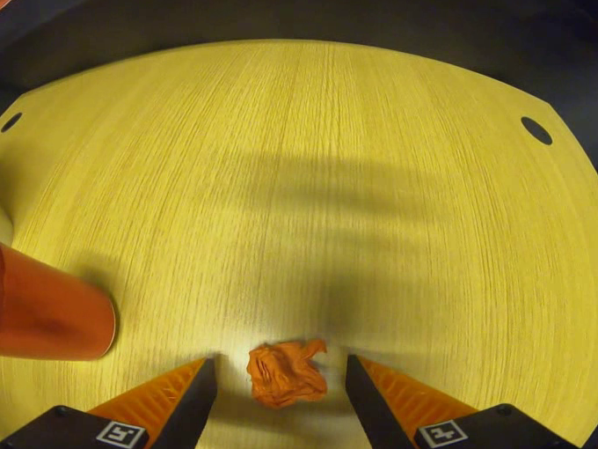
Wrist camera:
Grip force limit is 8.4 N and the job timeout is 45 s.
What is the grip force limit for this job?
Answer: 8.4 N
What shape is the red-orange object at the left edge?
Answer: It looks like a cylinder or cup with a rounded end.
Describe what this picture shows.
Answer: A gripper with two orange and black fingers is over a wood-grain table, with a small crumpled orange item between the fingers and a red-orange rounded object at the left.
The spot at [273, 78] further away than the paper at [287, 374]? Write 1 for yes and 0 for no.
Answer: 1
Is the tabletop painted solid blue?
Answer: No, the tabletop is a yellowish wood-grain surface.
Is the spot at [479, 158] in excess of 0.12 metres from the lens? Write 1 for yes and 0 for no.
Answer: 1
From where this photo was taken, how far away is the spot at [327, 411]?
Answer: 0.12 metres
